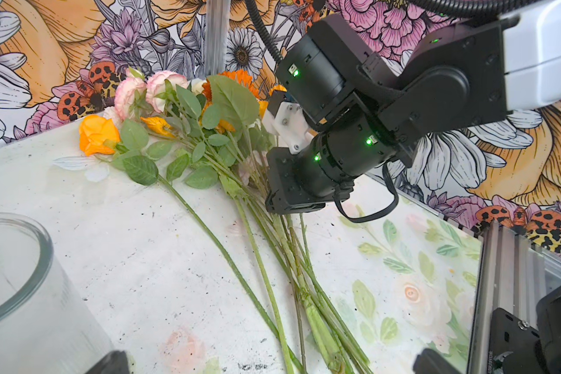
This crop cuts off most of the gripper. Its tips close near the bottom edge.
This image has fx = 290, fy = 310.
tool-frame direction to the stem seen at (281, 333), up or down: down
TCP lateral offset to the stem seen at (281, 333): right: 0.9 cm
